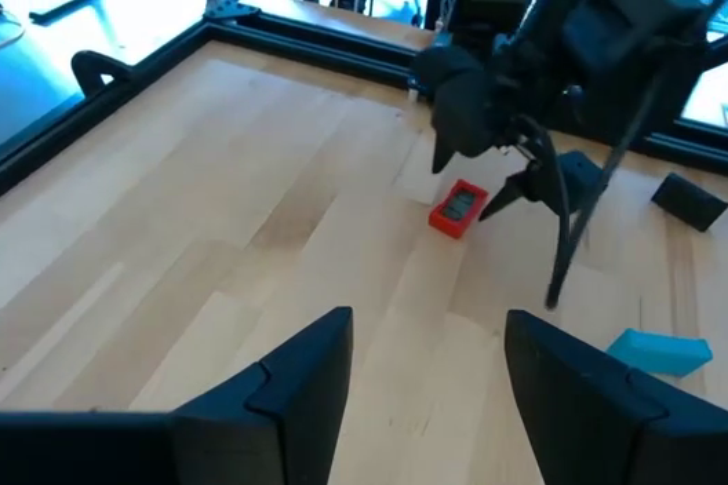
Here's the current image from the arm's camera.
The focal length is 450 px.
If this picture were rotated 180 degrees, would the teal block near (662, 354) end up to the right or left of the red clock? Left.
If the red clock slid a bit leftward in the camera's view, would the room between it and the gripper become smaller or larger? Smaller.
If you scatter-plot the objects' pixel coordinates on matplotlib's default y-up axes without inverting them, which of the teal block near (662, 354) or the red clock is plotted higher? The teal block.
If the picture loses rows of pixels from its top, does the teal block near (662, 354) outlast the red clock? Yes.
